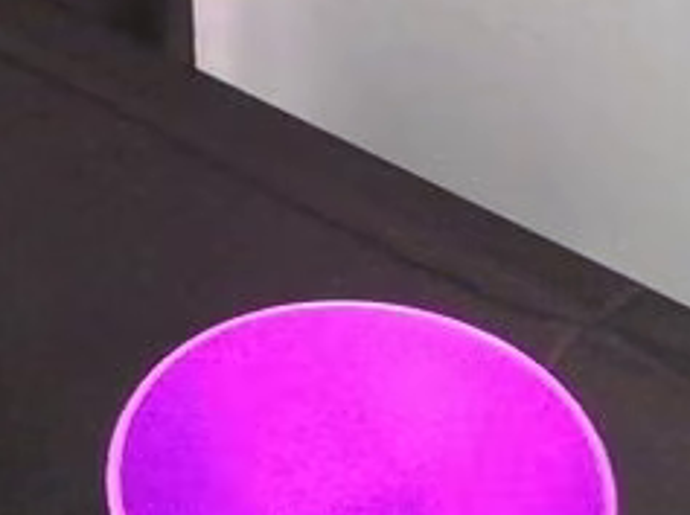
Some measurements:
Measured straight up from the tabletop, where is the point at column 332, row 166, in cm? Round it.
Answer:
0 centimeters
